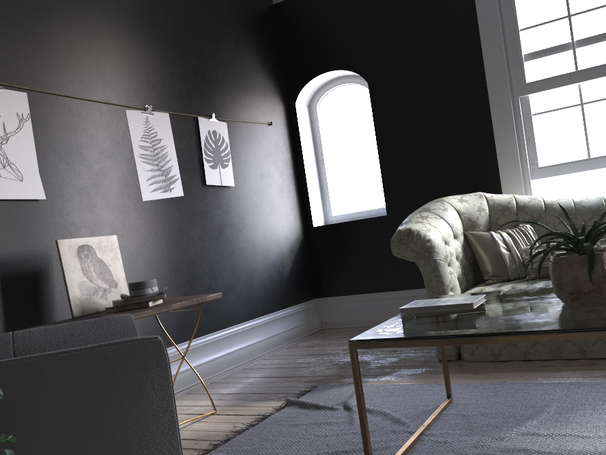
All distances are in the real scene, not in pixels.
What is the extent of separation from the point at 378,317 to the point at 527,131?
222 cm

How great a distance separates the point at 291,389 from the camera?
3933mm

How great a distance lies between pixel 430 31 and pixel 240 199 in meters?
2.35

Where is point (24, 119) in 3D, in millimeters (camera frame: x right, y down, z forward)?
(-1647, -634, 3578)

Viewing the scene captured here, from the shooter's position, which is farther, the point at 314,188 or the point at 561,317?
the point at 314,188

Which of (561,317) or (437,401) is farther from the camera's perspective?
(437,401)

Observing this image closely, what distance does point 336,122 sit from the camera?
6574 millimetres

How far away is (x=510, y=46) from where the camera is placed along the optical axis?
5271 millimetres

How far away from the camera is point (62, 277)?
364cm

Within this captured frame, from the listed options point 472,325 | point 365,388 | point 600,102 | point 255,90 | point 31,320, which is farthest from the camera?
point 255,90

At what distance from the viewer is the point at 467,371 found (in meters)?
3.75

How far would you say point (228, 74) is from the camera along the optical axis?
5.55m

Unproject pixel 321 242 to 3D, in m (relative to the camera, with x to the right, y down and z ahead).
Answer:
(0.20, 0.16, 6.35)

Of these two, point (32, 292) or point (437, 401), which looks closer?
point (437, 401)

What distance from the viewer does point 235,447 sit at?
289 cm

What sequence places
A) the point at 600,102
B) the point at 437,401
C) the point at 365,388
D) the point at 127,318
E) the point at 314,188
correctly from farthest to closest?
the point at 314,188 → the point at 600,102 → the point at 365,388 → the point at 437,401 → the point at 127,318

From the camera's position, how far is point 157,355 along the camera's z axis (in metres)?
1.25

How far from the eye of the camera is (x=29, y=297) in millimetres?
3426

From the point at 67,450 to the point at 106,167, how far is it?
10.4ft

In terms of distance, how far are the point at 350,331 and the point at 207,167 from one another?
2.16 meters

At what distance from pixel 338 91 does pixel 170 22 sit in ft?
7.13

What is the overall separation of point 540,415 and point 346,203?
4.04 metres

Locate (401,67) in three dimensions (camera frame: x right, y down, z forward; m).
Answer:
(0.94, -1.52, 5.85)
